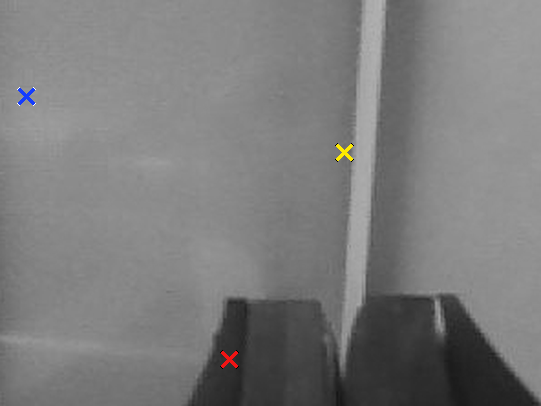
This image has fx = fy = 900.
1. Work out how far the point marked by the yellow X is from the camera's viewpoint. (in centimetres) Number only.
14
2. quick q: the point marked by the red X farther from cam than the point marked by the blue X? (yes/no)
no
